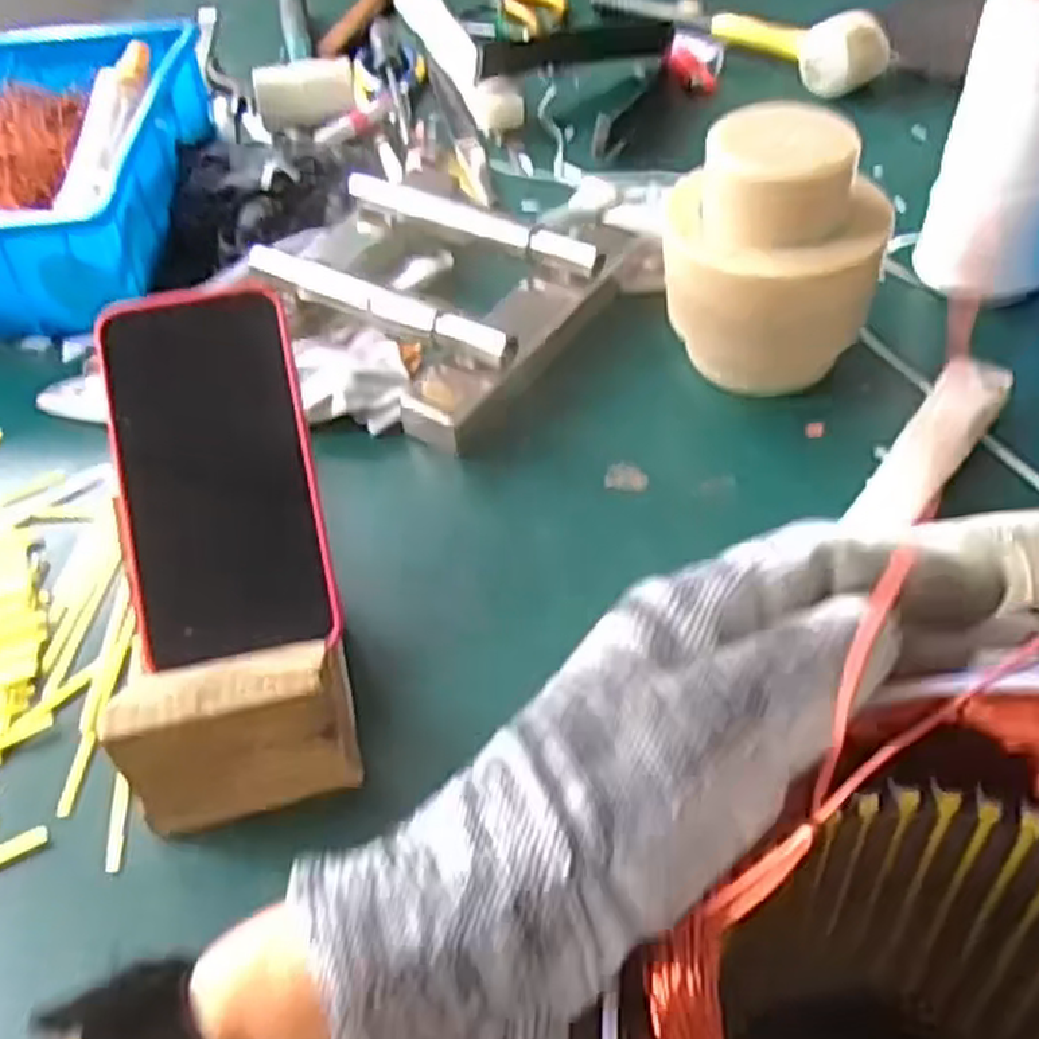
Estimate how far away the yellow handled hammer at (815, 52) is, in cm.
83.1
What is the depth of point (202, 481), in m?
0.456
